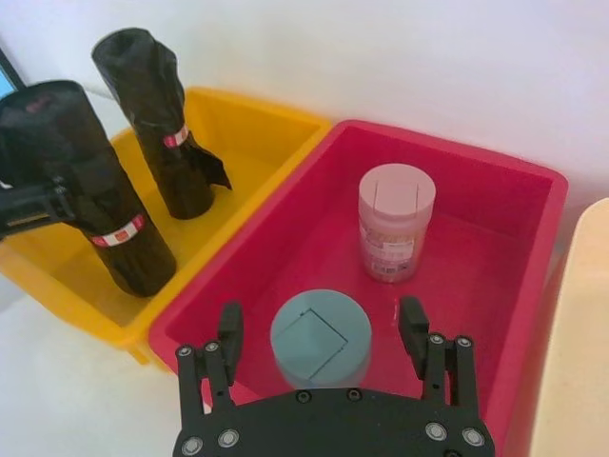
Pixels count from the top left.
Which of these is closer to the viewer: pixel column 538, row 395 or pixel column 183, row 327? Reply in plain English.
Pixel column 538, row 395 is the nearer one.
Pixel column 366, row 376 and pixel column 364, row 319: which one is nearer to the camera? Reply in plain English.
Pixel column 364, row 319 is in front.
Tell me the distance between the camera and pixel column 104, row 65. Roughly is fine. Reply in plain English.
I'd estimate 241 mm.
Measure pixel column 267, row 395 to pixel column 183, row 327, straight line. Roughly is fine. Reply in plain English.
About 76 mm apart.
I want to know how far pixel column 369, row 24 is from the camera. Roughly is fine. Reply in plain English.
About 276 mm.
